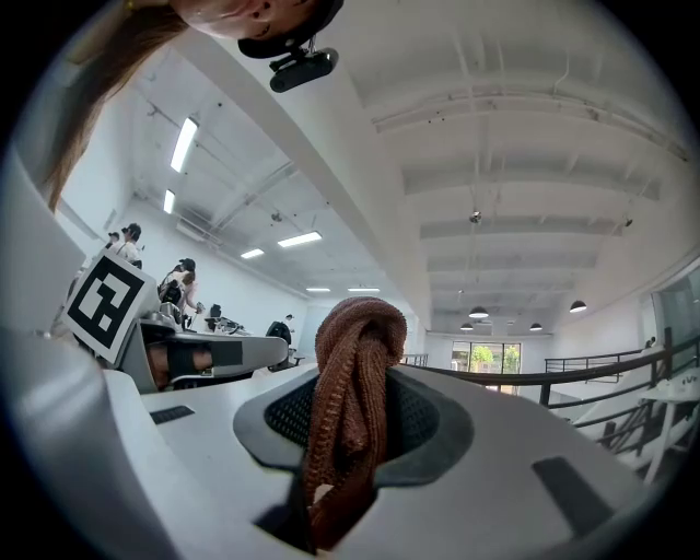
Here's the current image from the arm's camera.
[request] Depth estimate for the spot at (424, 185), please. Reply in plain English.
[reply] The spot at (424, 185) lies at roughly 2.40m from the camera.
[request] Say the depth of the spot at (282, 170). Reply in plain English.
[reply] The camera sees the spot at (282, 170) at a depth of 2.46m.
[request] Range to the spot at (434, 245)? Reply in plain English.
[reply] In this image, the depth of the spot at (434, 245) is roughly 3.85m.
